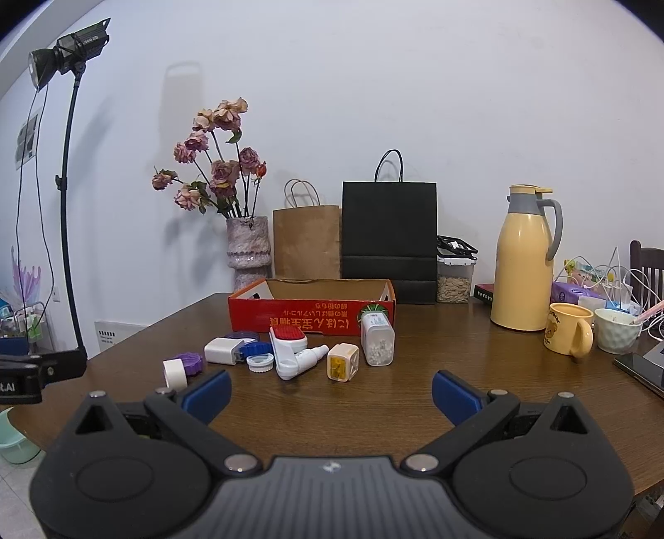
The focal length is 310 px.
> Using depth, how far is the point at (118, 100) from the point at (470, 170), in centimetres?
142.3
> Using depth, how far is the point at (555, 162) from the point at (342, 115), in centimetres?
71.3
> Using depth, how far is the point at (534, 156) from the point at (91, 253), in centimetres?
177.4
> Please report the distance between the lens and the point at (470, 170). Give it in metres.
0.801
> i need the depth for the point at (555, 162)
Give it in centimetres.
73.8
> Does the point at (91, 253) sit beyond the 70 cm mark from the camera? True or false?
true
